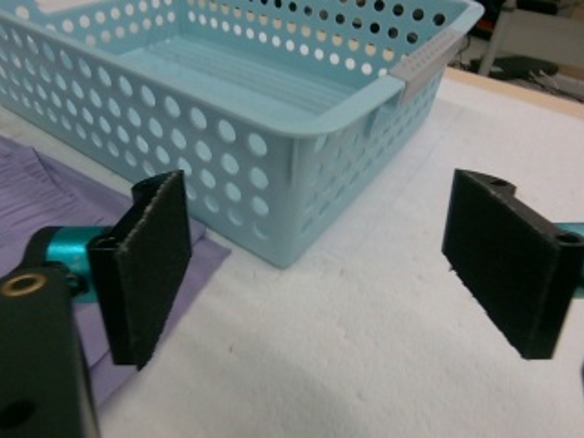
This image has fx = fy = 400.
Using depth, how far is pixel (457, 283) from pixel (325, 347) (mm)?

That's roughly 76 millimeters.

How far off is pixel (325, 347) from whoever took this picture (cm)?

That's 16 centimeters.

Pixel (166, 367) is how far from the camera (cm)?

About 15 centimeters from the camera.

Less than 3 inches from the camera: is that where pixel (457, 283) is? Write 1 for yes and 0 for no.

0

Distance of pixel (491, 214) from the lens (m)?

0.09 meters.

